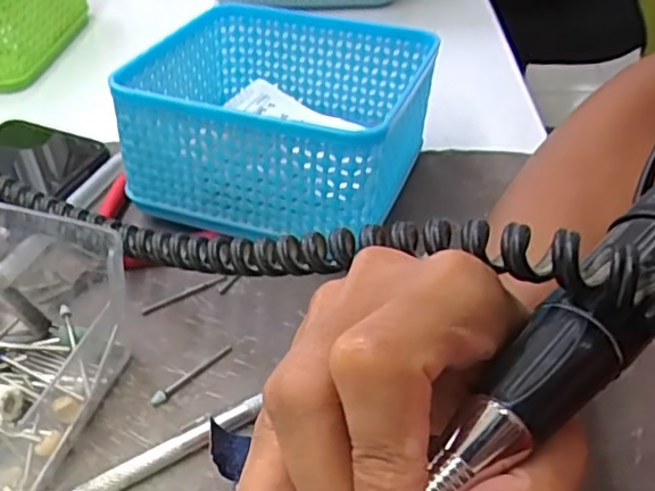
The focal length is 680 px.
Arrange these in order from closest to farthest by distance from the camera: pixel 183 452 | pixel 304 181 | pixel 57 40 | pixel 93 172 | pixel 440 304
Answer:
pixel 440 304 → pixel 183 452 → pixel 304 181 → pixel 93 172 → pixel 57 40

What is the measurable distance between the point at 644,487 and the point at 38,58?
0.433m

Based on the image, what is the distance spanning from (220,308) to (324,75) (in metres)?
0.168

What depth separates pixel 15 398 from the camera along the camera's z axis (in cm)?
24.8

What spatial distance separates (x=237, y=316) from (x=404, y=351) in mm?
170

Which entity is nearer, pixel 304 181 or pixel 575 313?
pixel 575 313

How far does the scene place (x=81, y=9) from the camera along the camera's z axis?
1.687ft

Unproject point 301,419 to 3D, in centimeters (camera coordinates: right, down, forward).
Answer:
(-0.6, 4.0, 15.0)

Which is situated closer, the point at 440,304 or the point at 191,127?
the point at 440,304

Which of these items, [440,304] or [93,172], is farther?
[93,172]

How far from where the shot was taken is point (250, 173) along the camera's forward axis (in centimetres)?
30.4

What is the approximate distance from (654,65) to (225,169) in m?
0.221

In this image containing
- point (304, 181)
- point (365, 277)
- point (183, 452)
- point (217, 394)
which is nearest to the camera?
point (365, 277)

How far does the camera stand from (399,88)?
39.5 cm

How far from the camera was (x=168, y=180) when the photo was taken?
320mm

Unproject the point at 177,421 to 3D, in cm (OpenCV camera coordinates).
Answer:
(-5.9, 6.9, 25.7)

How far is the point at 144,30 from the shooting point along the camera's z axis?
713 millimetres

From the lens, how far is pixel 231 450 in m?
0.240

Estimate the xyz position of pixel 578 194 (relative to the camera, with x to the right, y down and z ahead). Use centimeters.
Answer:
(10.8, -2.0, 30.7)

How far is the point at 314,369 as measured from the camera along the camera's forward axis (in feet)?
0.503

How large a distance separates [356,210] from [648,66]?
0.175m

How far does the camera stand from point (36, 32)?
0.456 metres

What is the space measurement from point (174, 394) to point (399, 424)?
0.149 m
